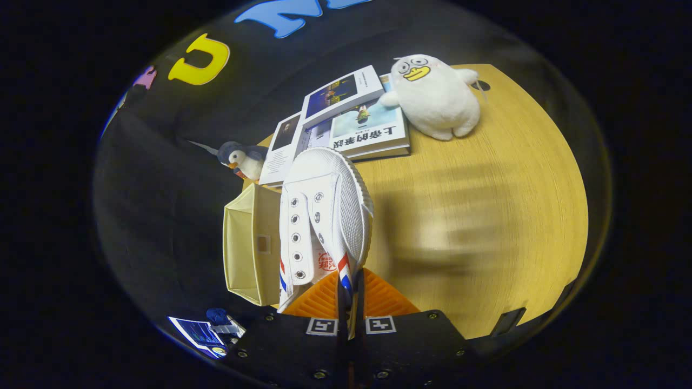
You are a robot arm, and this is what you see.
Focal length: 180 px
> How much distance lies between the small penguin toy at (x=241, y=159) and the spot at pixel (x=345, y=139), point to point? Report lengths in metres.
About 0.385 metres.
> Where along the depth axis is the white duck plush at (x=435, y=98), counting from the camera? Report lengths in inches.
About 8.0 inches.
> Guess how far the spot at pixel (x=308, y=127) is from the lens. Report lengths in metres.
About 0.417 metres.
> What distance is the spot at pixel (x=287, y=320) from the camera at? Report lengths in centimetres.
About 6.1 centimetres.
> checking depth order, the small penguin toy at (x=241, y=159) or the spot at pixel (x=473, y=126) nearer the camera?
The spot at pixel (x=473, y=126).
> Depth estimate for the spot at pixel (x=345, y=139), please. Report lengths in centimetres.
About 33.9 centimetres.
